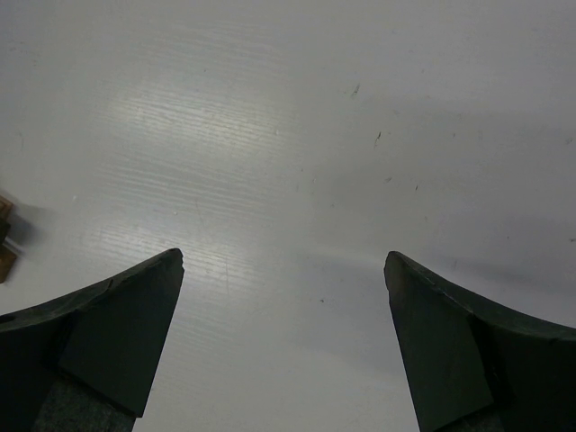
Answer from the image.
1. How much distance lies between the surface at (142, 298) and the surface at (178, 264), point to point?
It's about 4 cm.
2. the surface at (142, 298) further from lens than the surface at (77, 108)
No
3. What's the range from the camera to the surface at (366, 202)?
The depth is 25 cm.
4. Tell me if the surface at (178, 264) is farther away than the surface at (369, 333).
No
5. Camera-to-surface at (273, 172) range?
26 cm, roughly.
